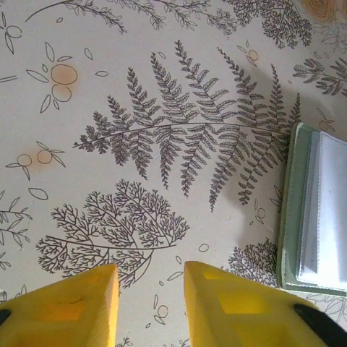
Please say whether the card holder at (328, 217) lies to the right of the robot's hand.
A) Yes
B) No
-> A) Yes
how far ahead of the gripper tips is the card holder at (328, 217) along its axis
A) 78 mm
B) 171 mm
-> A) 78 mm
